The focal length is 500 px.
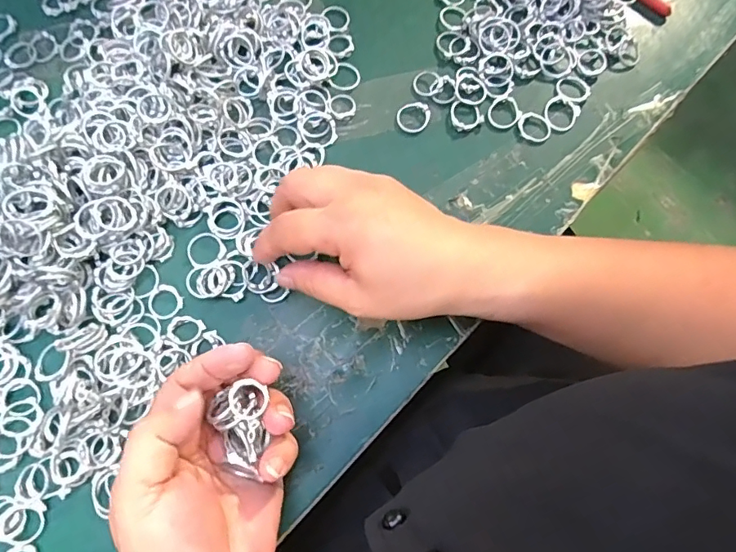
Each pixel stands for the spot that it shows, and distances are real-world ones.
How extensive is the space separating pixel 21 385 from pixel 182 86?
8.06 inches

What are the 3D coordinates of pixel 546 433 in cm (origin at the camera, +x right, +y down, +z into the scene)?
(7.2, 6.4, 20.0)

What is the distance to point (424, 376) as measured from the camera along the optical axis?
297 mm

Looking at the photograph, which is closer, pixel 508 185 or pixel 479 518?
pixel 479 518

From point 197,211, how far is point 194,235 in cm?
1.6

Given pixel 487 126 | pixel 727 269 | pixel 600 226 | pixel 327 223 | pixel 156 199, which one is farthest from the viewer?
pixel 600 226

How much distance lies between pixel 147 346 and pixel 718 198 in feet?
4.204

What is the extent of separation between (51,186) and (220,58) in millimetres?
138

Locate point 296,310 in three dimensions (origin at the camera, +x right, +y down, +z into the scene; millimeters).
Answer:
(-44, 21, 304)

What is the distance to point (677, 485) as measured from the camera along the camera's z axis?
15.7 centimetres

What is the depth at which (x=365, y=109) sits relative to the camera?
34.7 cm

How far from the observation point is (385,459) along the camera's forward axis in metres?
0.316

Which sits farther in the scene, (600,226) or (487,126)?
(600,226)

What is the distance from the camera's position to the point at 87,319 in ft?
0.955

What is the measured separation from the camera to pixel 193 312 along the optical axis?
30.0cm

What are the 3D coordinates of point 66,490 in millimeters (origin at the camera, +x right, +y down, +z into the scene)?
(-164, 116, 268)

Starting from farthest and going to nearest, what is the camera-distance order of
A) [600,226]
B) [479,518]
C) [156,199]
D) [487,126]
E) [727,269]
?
[600,226], [487,126], [156,199], [727,269], [479,518]

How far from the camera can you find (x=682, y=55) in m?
0.367

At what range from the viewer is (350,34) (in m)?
0.360

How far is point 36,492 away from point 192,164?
0.676 feet

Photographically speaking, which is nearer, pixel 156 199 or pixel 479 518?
pixel 479 518

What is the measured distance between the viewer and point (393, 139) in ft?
1.124

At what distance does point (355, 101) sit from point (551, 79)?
0.142 metres
